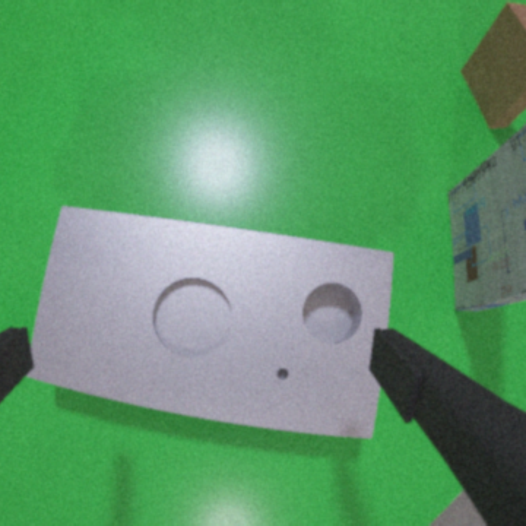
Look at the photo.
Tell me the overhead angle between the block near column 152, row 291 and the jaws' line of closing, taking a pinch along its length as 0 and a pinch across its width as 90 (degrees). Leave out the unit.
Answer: 9
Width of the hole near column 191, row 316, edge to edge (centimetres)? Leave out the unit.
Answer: 4
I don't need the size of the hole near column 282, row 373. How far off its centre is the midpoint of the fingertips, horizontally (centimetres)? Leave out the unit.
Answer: 3
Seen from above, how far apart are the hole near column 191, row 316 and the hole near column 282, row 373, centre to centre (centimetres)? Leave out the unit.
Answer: 5
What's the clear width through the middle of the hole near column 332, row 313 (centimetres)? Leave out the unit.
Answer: 3
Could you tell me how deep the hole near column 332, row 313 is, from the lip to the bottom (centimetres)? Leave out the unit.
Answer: 2
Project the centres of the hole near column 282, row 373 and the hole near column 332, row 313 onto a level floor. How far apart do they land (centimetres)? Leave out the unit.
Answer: 4
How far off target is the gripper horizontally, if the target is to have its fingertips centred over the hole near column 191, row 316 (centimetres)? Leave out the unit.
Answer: 2
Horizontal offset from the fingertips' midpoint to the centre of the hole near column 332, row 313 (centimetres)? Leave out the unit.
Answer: 6
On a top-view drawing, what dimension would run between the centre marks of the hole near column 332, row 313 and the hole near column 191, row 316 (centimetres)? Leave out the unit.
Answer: 7
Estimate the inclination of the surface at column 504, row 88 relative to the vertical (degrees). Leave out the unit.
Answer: 0
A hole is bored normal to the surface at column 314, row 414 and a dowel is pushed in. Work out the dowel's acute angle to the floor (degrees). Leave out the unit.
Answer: 90
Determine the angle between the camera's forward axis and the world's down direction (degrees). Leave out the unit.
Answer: 13
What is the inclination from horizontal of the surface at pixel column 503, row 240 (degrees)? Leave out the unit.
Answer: 90
